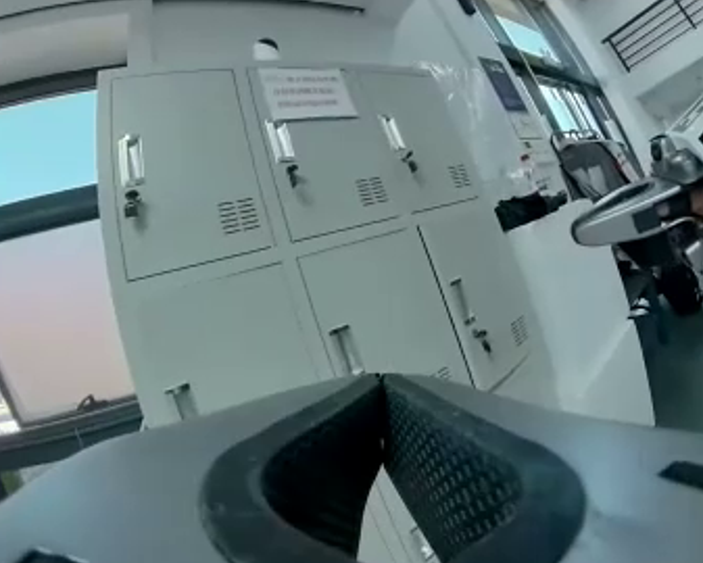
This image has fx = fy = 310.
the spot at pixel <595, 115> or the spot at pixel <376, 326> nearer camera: the spot at pixel <376, 326>
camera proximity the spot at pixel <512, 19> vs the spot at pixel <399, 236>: the spot at pixel <399, 236>
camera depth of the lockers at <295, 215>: 24.3 inches
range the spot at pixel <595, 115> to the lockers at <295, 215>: 192.7 inches
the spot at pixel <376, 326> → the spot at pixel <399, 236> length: 8.3 inches
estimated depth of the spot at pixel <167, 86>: 21.2 inches
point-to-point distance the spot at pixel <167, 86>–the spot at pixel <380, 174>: 20.4 inches
